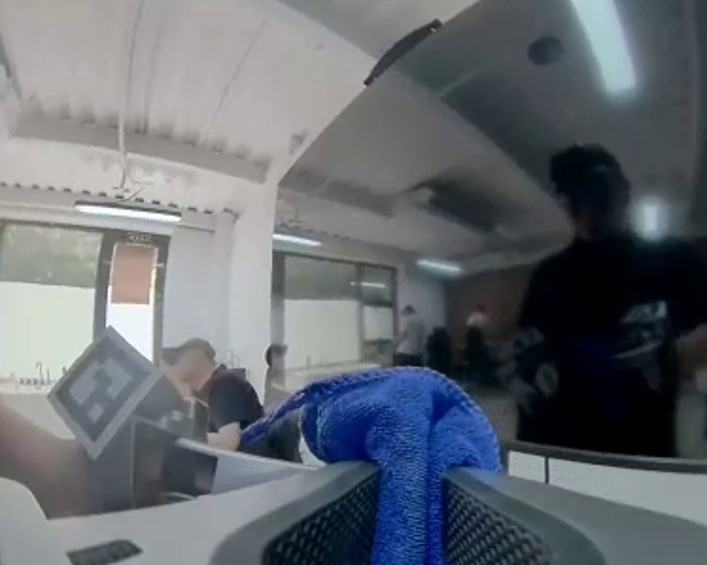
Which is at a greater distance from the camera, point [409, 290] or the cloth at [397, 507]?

point [409, 290]

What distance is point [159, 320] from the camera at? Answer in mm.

3909 mm

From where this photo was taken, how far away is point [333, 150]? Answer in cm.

70 cm

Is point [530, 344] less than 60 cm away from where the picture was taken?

yes

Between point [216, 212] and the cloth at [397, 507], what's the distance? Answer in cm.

515 cm

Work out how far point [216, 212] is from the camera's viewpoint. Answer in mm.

4572 mm

